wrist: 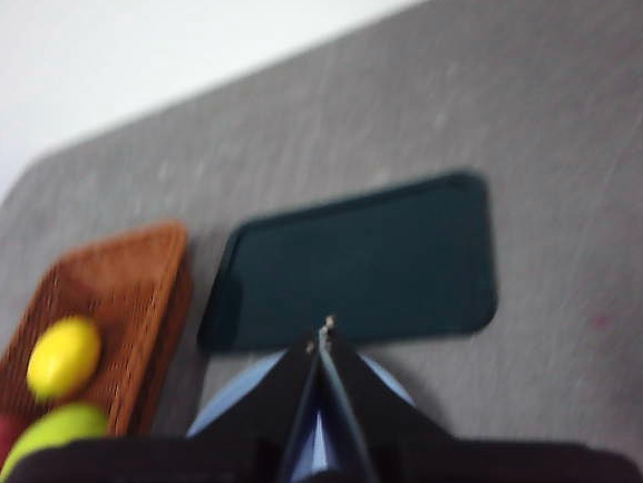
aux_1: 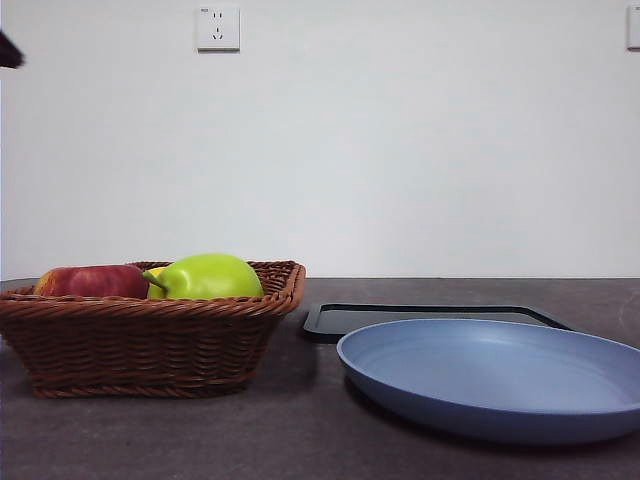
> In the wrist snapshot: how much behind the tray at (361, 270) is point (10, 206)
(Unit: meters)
0.476m
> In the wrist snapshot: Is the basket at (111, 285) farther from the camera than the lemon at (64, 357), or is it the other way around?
The basket
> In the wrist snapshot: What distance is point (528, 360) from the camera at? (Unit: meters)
0.326m
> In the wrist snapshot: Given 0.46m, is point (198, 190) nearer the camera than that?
No
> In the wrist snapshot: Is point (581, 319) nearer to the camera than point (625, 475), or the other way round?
Point (625, 475)
